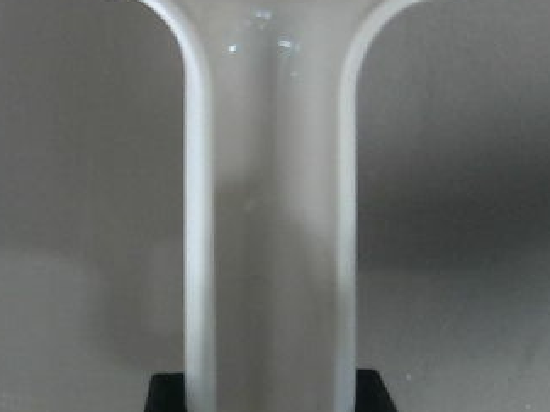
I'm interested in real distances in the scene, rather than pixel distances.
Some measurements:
Please give distance of the spot at pixel <106, 244> from the spot at pixel <201, 99>. Tell me briefly.
=> That's roughly 3.2 inches.
Let me know the depth of the spot at pixel <107, 268>. Tell me briefly.
=> Close to 8.5 inches.
What's the depth of the spot at pixel <197, 63> in this frame? Tell me briefly.
=> The spot at pixel <197, 63> sits about 5.8 inches away.
What's the range from the camera to the spot at pixel <240, 63>? Tell me briefly.
=> The depth is 6.1 inches.
